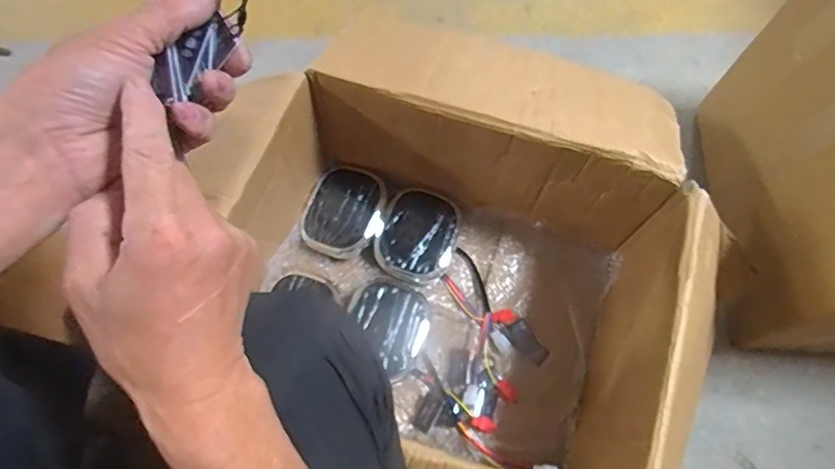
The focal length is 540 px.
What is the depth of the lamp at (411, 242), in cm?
78.2
